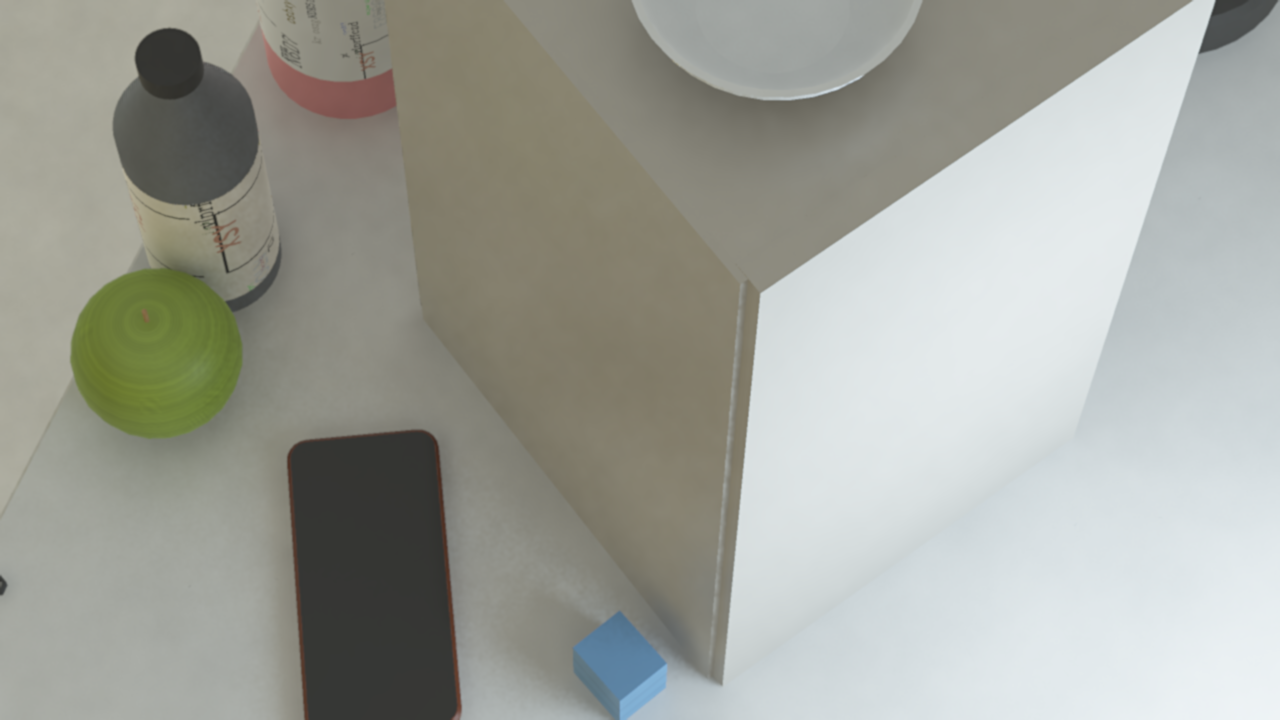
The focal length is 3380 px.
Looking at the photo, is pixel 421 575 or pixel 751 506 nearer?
pixel 751 506

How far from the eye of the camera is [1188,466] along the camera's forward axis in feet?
5.48

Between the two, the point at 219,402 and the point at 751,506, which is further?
the point at 219,402

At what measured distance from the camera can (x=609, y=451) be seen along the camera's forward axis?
152.8cm

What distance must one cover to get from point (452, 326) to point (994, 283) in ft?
1.16

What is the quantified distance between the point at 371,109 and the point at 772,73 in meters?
0.53

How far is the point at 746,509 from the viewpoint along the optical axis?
1.42 meters

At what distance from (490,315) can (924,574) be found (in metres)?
0.25

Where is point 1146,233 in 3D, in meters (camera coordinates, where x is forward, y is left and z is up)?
(1.722, -0.258, 0.064)

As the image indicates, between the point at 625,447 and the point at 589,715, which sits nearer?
the point at 625,447

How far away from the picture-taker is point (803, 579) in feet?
5.12

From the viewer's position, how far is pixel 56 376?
92.26 inches

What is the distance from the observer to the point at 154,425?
162.5 cm

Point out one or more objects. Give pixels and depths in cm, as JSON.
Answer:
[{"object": "bottle", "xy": [197, 170], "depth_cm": 156.4}]

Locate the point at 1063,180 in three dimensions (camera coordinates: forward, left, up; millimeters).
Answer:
(1339, -168, 71)

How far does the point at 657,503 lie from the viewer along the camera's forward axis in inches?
59.35

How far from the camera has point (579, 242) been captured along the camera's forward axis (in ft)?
4.49

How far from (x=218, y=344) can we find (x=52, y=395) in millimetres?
744
